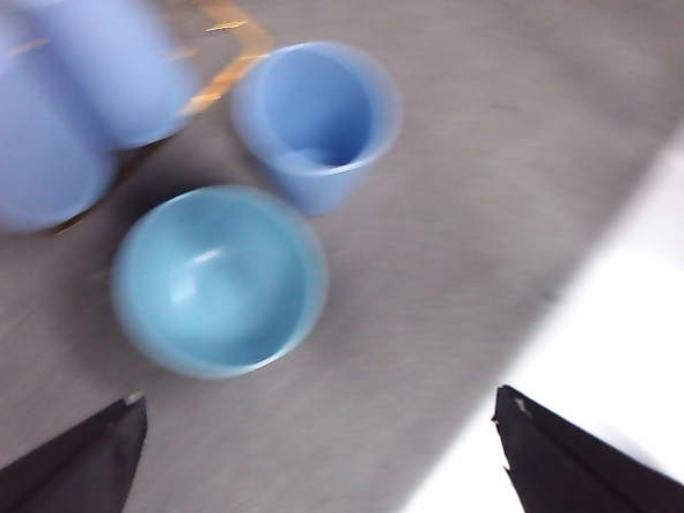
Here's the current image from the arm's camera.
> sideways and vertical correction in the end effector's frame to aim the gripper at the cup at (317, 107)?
left 4 millimetres, then up 54 millimetres
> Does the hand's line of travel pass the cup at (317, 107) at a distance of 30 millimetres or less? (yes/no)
no
